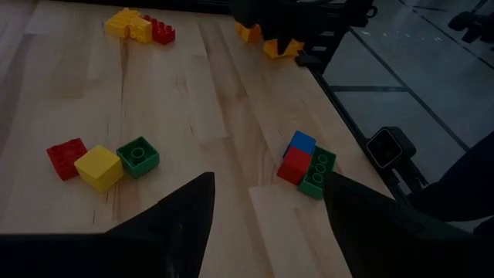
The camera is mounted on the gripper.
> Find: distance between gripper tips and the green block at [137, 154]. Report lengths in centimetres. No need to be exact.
21
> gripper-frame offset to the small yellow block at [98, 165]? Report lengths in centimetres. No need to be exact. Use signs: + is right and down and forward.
(-16, 5, 12)
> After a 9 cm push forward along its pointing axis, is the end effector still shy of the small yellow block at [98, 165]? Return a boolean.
True
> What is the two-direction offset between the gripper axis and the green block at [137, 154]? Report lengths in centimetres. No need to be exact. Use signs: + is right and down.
(-13, 5)
